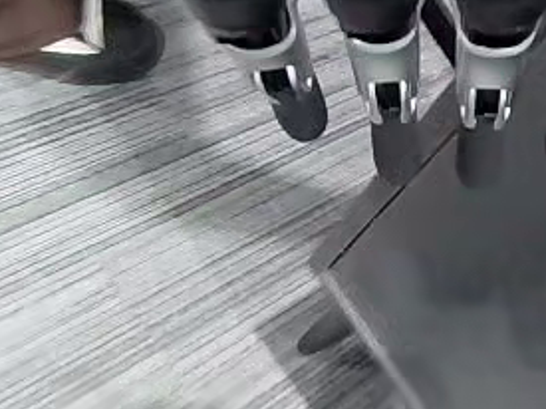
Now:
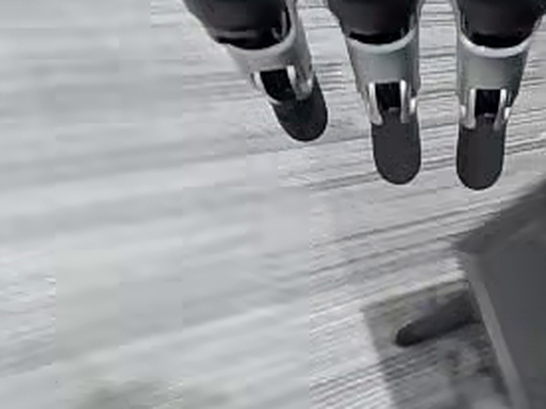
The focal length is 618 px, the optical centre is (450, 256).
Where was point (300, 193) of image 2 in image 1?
[152, 227]
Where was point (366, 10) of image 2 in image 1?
on the gripper
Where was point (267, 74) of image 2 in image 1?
on the gripper
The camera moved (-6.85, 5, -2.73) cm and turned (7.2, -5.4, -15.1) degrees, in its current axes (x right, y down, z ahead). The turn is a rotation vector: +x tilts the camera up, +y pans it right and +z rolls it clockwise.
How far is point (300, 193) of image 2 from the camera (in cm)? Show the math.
In image 1: (152, 227)
Lens distortion: small
Corrected for the turn = (152, 227) rotated by (-7.2, 5.4, 15.1) degrees = (229, 238)
Disparity in x = 229 - 300 = -71 px
Pixels from centre = 229 - 450 = -221 px
Depth = (focal length * move right - pixels from centre * move ahead) / disparity = (618 * (-6.85) - (-221) * (-2.73)) / (-71) = (-4233.3 - 603.33) / (-71) = -4836.63 / (-71) = 68.1 cm
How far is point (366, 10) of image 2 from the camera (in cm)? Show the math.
In image 1: it moves with the camera, so can't triangulate
Depth: about 11.6 cm
